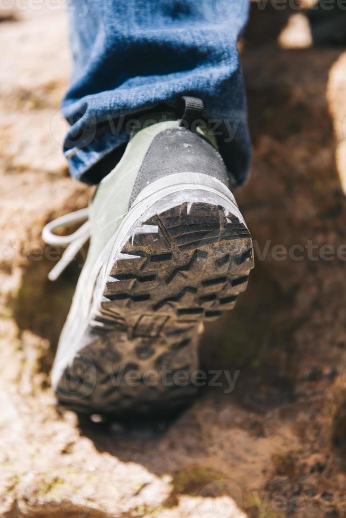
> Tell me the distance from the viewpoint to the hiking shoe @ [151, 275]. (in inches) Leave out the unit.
18.0
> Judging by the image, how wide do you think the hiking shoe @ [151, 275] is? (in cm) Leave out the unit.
12.9
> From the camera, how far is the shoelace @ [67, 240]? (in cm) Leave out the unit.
61.3
